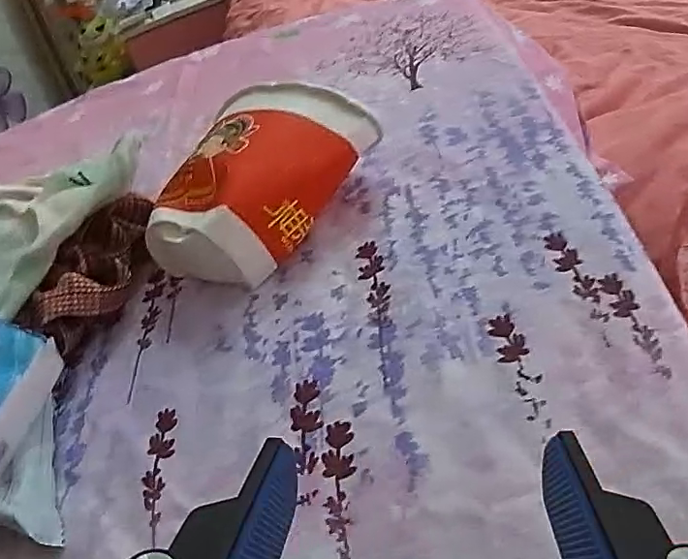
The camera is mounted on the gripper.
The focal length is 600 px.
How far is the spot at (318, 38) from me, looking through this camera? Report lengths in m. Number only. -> 0.406
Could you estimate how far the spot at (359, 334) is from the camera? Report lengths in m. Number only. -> 0.191
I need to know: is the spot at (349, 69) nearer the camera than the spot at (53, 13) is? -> yes
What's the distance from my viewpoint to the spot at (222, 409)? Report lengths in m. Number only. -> 0.185
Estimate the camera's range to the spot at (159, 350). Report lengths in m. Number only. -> 0.214
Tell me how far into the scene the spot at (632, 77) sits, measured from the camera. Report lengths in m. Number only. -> 0.739
